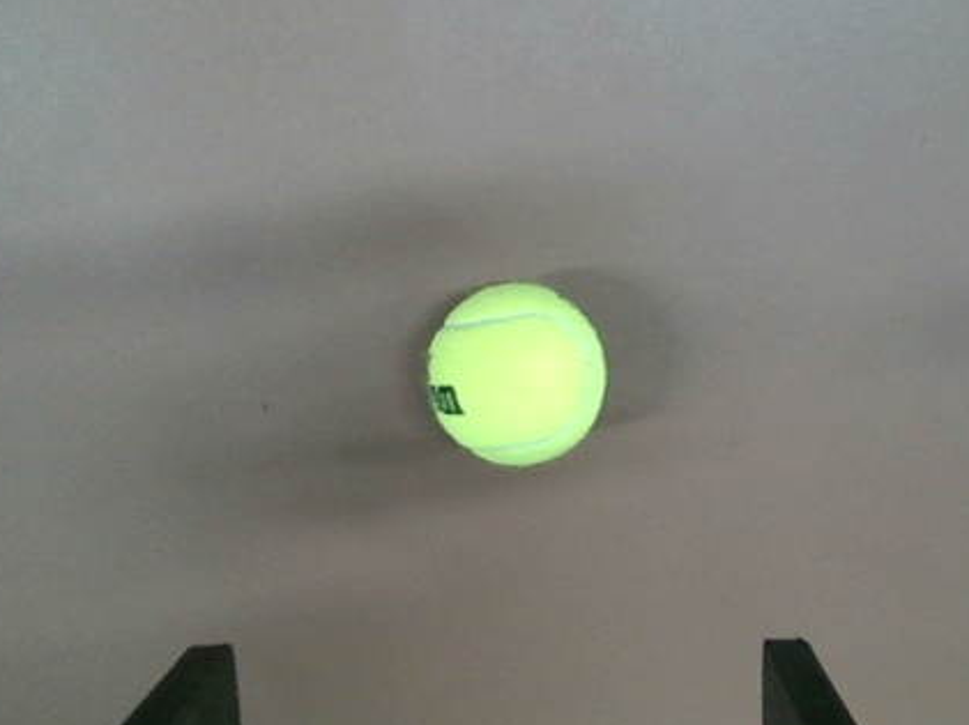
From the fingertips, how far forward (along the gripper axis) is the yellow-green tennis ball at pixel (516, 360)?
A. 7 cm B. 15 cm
B
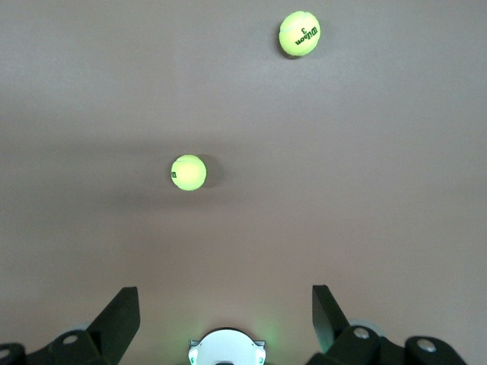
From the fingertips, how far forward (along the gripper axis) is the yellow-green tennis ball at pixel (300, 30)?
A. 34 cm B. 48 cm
A
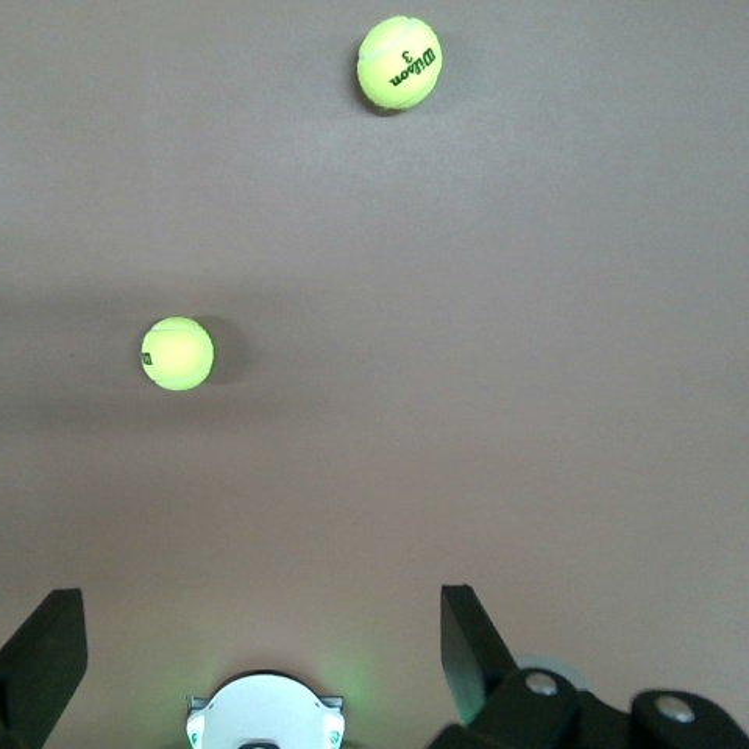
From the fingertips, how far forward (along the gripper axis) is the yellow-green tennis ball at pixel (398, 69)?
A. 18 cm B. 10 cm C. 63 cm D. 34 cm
D
